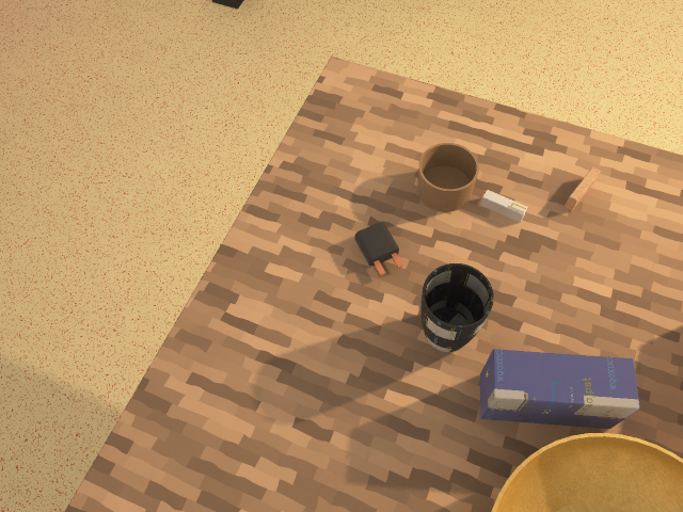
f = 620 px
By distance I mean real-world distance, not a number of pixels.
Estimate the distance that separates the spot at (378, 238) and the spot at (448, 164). ~14 cm
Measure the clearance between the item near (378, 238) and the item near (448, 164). ~6 cm
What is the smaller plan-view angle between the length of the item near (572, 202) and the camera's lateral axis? ~50 degrees
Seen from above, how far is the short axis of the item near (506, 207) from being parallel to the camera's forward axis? ~30 degrees
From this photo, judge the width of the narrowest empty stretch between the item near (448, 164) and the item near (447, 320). ~12 cm
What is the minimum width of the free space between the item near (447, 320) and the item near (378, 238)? ~6 cm
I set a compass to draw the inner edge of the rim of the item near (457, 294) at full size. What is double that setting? ~6 cm
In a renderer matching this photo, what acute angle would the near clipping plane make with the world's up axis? ~62 degrees
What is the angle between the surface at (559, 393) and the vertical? ~90 degrees
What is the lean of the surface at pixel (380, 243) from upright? ~90 degrees
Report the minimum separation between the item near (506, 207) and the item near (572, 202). ~5 cm
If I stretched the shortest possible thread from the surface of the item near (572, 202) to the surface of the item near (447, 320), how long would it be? ~19 cm
